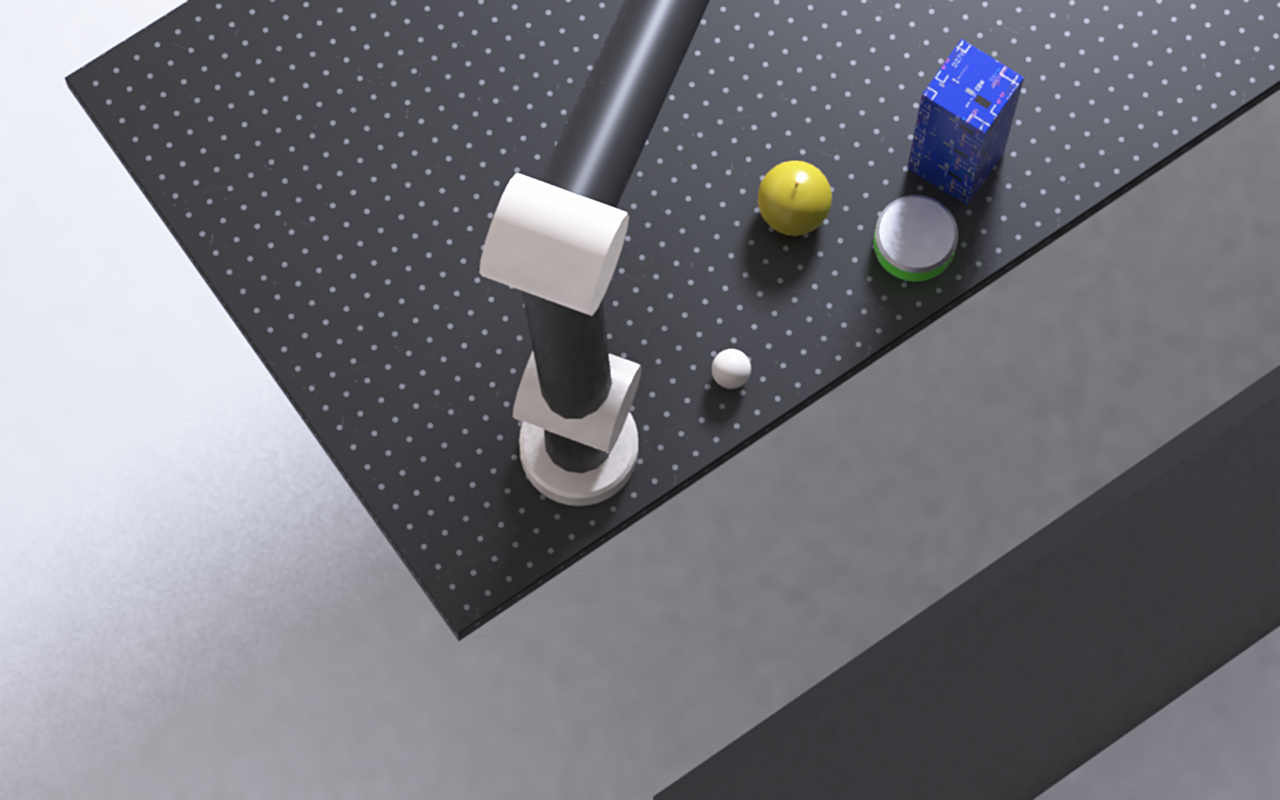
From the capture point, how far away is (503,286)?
155.48 inches

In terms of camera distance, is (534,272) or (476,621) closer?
(534,272)

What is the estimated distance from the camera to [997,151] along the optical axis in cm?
394.7

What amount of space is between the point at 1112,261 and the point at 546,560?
1348 mm

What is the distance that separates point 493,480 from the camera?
388.5 cm

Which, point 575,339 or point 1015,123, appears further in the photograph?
point 1015,123

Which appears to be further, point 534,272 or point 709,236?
point 709,236

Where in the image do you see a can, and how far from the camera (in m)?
(915, 238), 3.931 m

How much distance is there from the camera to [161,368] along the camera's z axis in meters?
4.903

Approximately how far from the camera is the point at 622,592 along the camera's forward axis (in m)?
4.817

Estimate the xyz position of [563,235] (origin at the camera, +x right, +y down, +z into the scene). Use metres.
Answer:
(-0.063, -0.136, 3.161)

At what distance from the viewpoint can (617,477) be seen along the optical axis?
385.1 centimetres

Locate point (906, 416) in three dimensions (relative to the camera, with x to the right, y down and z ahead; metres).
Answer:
(0.341, 0.021, 4.890)

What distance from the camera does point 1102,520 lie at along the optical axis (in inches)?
129.56

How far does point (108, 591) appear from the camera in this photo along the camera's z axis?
4.813 m

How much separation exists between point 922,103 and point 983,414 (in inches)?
44.49

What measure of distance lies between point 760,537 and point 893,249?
97.6 centimetres

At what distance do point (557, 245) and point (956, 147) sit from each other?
811 mm
